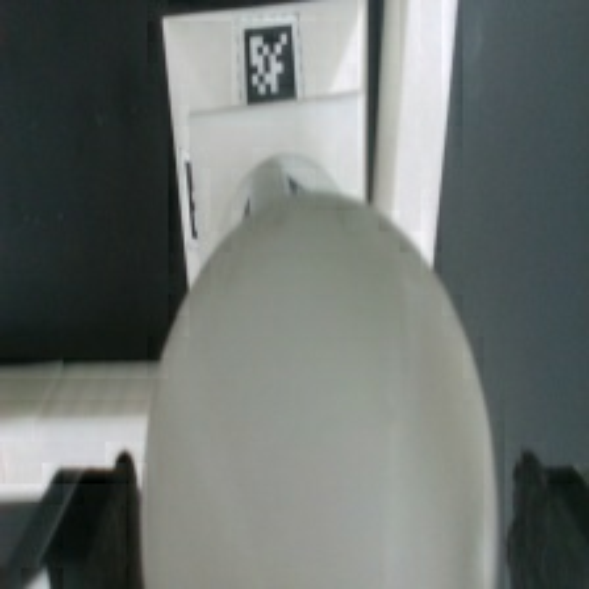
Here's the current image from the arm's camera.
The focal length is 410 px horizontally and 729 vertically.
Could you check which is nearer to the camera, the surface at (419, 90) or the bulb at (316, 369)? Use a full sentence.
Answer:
Comparing the surface at (419, 90) and the bulb at (316, 369), the smaller distance from the camera belongs to the bulb at (316, 369).
